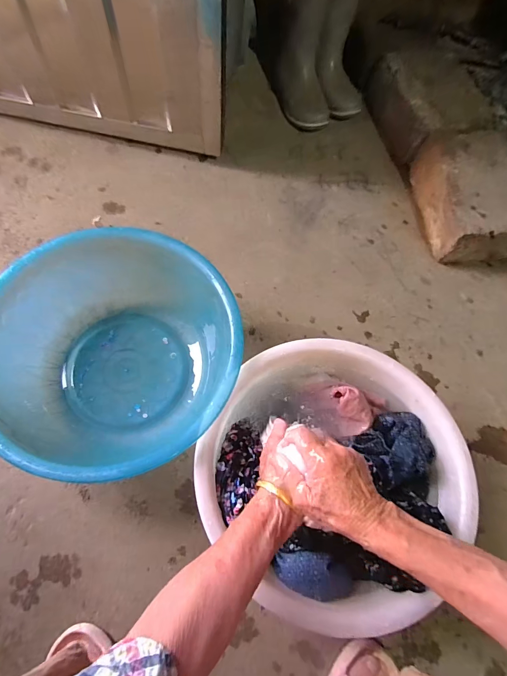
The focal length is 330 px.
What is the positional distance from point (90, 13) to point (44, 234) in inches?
15.13

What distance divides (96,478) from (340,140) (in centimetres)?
94.1

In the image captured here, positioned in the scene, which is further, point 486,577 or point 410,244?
point 410,244

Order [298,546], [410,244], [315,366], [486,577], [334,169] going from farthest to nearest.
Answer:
[334,169], [410,244], [315,366], [298,546], [486,577]

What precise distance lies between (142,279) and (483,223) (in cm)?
66.6

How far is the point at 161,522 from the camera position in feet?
1.584

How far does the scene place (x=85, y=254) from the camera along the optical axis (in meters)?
0.553

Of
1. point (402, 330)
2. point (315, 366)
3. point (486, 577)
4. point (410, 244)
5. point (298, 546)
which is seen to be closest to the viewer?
point (486, 577)

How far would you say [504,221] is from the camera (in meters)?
0.726

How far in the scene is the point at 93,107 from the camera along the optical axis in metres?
0.757

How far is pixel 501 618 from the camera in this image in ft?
0.810

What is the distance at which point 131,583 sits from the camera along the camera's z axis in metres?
0.445

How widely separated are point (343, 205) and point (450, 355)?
400 millimetres

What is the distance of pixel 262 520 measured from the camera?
32.7cm

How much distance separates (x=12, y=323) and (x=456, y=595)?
0.628 m

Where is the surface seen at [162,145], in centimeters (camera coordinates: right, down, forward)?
(-21.6, -43.6, 79.9)

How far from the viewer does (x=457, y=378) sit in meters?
0.665

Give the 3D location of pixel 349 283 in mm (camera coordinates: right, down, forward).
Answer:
(191, -105, 725)

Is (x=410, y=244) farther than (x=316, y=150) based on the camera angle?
No

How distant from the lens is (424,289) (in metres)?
0.749

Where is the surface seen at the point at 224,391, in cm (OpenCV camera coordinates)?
(-4.3, 7.5, 44.6)

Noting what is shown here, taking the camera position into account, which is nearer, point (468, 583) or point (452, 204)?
point (468, 583)

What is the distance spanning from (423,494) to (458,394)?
239mm
